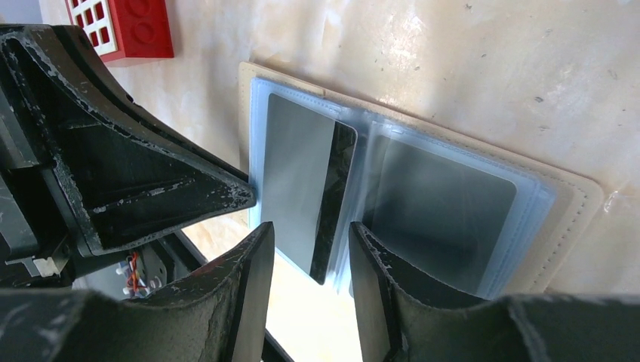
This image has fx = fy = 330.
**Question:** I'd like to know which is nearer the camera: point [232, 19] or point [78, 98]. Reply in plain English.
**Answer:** Should be point [78, 98].

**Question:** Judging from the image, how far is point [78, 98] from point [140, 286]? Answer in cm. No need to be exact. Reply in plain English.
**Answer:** Just about 32 cm.

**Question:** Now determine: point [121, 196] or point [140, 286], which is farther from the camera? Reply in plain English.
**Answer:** That's point [140, 286].

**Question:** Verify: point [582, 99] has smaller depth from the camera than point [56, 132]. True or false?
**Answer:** True

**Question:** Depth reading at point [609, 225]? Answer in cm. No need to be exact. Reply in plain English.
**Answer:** The depth is 9 cm.

